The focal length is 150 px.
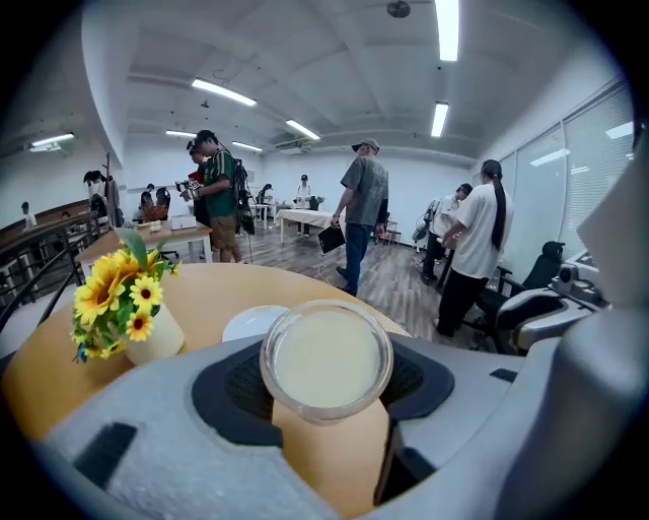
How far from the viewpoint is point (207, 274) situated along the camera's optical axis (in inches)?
16.79

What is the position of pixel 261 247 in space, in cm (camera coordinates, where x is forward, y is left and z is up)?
(301.5, 130.2, 21.4)

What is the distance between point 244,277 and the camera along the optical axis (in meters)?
0.444

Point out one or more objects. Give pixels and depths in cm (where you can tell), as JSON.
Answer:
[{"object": "cup", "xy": [327, 361]}, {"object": "dish", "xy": [254, 323], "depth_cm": 27.3}]

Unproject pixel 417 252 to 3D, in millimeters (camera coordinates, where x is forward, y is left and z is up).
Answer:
(3869, -2578, 147)

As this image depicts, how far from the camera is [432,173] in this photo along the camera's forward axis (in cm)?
348.4

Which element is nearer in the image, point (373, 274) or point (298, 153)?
point (373, 274)

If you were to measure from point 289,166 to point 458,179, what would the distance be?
19.116 feet

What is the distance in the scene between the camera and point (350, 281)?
1.564 m

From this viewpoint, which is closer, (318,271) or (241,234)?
(318,271)

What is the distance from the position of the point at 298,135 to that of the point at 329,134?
1309mm

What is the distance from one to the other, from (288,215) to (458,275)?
2891 millimetres

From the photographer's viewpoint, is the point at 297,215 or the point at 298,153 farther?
the point at 298,153

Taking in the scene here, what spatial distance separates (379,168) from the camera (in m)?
1.280

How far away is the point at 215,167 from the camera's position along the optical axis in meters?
1.096

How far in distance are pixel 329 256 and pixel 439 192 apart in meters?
3.690

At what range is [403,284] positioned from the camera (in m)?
2.123

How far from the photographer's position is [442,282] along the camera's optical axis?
210.6cm
